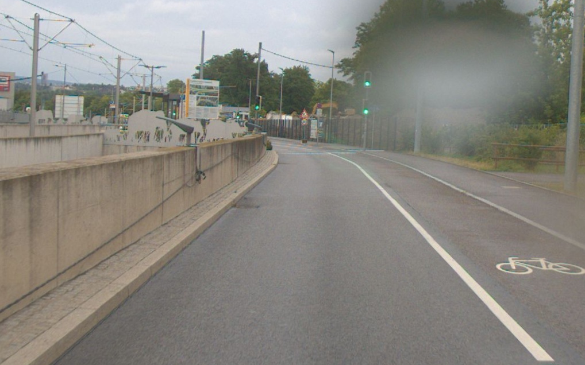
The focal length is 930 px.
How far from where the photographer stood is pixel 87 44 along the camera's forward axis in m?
55.1

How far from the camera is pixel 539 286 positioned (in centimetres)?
906

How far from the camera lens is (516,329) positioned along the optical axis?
712cm

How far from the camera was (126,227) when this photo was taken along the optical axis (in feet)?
34.1

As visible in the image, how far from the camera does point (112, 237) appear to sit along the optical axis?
32.0 ft

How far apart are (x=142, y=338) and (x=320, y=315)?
1.52 m

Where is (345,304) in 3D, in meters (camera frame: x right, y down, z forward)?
(0.46, 1.01, 8.10)

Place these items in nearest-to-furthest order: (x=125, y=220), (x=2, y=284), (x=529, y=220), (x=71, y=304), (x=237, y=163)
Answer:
(x=2, y=284) → (x=71, y=304) → (x=125, y=220) → (x=529, y=220) → (x=237, y=163)

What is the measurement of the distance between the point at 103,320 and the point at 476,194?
47.3ft

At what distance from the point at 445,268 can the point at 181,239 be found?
3351mm

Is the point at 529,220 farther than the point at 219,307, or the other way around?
the point at 529,220

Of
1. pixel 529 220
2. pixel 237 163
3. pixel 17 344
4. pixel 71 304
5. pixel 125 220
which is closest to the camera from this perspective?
pixel 17 344

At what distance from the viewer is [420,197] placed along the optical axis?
2016 centimetres

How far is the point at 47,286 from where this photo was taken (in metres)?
7.63

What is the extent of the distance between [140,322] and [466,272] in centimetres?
404

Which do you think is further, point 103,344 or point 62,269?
point 62,269

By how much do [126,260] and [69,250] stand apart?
135cm

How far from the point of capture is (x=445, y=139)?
52449 millimetres

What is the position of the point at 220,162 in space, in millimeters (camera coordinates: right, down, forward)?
(-1510, -411, 19879)

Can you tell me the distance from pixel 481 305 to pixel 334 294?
134 cm

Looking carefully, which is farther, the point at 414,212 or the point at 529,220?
the point at 414,212

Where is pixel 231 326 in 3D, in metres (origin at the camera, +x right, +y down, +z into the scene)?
(-0.46, 1.04, 7.15)

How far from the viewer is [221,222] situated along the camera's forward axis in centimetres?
1435
